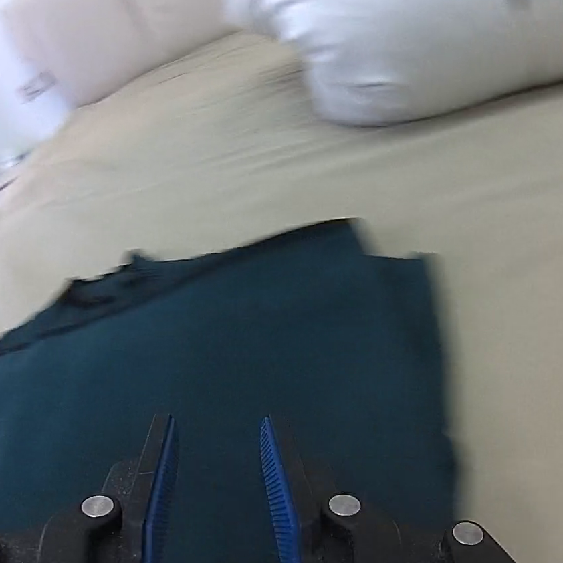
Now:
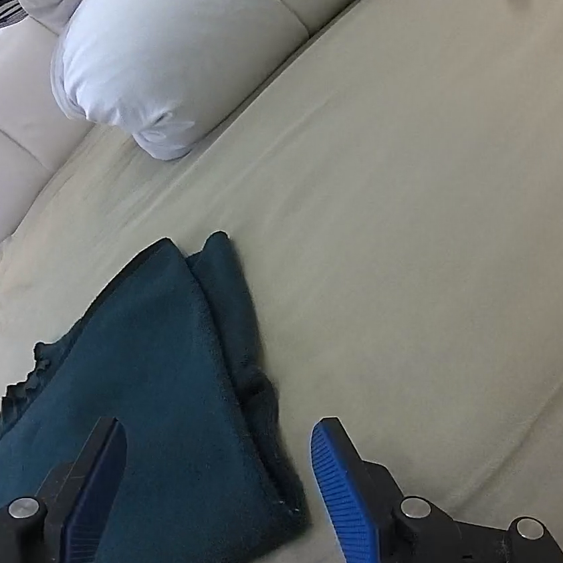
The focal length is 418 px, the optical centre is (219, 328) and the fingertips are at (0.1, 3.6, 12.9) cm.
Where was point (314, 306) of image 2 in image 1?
[531, 398]
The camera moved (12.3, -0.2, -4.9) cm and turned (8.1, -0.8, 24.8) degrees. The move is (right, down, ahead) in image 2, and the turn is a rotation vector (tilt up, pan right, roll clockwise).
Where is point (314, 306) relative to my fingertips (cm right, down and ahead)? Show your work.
Same point in image 1: (531, 398)
Lens distortion: too large to triangulate
Estimated depth ≈ 22.9 cm
Right of the camera = (x − centre x) × depth ÷ focal length = (314 − 219) × 22.9 ÷ 418 = 5.2 cm
Down from the camera = (y − centre y) × depth ÷ focal length = (306 − 328) × 22.9 ÷ 418 = -1.2 cm
From the fingertips = (right, down, depth) − fingertips = (5.2, -1.2, 22.9) − (0.1, 3.6, 12.9) = (5.1, -4.8, 10.0) cm
Is that point where the fingertips would close? no
